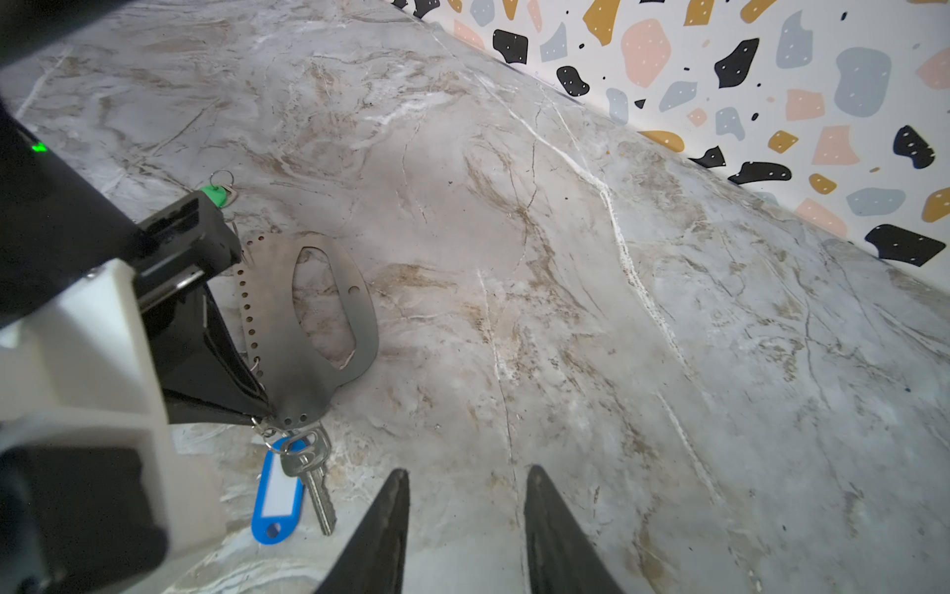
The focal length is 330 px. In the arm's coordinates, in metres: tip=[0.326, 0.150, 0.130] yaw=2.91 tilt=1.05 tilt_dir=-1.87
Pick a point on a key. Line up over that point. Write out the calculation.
Key: pixel (302, 463)
Where the gripper would land: (441, 506)
Error right in the picture ~ -0.082 m
Error up in the picture ~ 0.021 m
Picture right, in the arm's axes = (cos(yaw), sin(yaw)) = (cos(2.91), sin(2.91)) = (-0.973, 0.230)
Picture up, in the arm's axes = (-sin(yaw), cos(yaw)) = (-0.230, -0.973)
Move = error right * picture right + error up * picture up = -0.082 * (-0.973, 0.230) + 0.021 * (-0.230, -0.973) = (0.075, -0.039) m
Target = tip + move = (0.326, 0.150) + (0.075, -0.039) = (0.401, 0.111) m
Distance to move = sqrt(0.075**2 + (-0.039)**2) = 0.085 m
Already lined up (within 0.02 m)? 0.085 >= 0.02, so no
